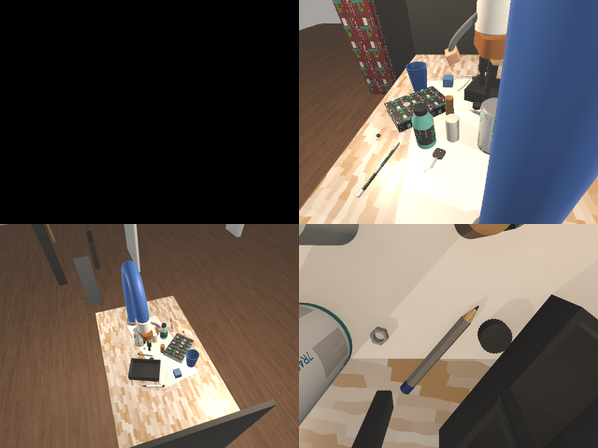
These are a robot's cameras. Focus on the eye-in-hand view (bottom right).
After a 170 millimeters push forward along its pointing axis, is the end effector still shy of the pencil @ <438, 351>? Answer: No
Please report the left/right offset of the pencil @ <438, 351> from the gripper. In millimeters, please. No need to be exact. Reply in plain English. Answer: Best guess: 6 millimeters left.
